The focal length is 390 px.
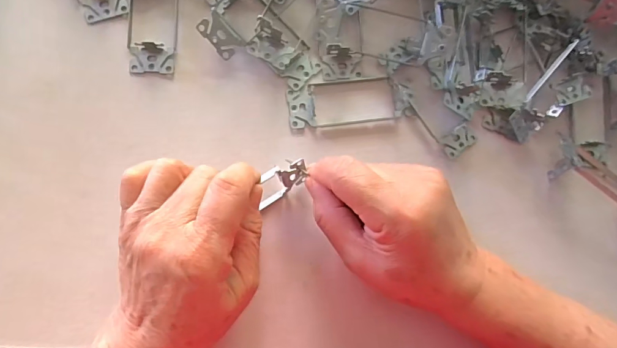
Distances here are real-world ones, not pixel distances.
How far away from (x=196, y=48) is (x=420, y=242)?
8.68 inches

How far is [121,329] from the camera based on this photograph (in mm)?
240

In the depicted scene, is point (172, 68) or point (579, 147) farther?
point (579, 147)

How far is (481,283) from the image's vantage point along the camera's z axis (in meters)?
0.25

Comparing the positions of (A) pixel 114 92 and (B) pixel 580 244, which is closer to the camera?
(A) pixel 114 92

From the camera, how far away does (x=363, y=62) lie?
32.2 centimetres

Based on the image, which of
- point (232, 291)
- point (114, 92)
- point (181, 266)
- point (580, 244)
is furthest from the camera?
point (580, 244)

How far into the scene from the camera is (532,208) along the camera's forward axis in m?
0.33

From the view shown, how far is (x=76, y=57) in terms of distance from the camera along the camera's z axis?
292 mm

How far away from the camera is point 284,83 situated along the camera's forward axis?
12.25 inches

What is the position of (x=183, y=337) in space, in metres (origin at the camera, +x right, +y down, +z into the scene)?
(-0.075, 0.098, 0.233)

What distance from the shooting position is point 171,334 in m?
0.23

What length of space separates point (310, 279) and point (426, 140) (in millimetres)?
147

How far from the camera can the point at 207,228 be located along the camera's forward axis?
0.22 meters

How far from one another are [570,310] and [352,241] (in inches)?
6.35

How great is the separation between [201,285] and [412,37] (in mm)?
256

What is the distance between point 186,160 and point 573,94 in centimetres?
32.3

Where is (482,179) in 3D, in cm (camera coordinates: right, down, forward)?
(14.6, 0.4, 32.4)

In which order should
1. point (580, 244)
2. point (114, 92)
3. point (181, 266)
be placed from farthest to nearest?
point (580, 244) → point (114, 92) → point (181, 266)

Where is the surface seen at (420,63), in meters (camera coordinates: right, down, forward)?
(0.089, -0.088, 0.309)

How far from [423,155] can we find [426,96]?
0.164 feet

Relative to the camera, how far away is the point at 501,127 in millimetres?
330
